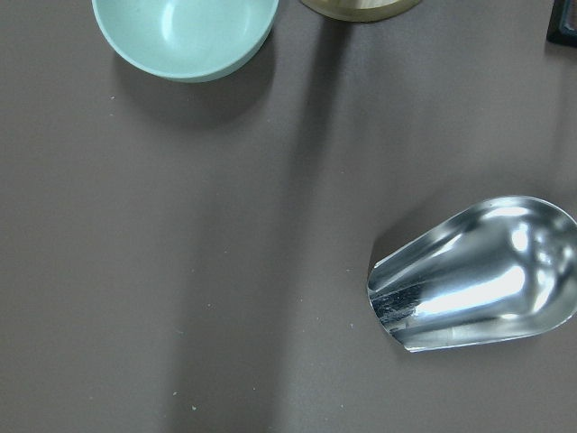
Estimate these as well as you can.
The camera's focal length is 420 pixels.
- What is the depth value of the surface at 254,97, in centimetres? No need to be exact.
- Roughly 34 cm.
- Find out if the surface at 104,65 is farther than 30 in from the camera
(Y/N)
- N.
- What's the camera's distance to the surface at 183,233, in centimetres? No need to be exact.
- Roughly 34 cm.
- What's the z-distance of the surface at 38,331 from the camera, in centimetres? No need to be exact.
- Roughly 34 cm.
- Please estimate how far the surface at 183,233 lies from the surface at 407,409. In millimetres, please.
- Roughly 224 mm.
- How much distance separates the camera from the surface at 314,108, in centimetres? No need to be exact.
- Roughly 34 cm.
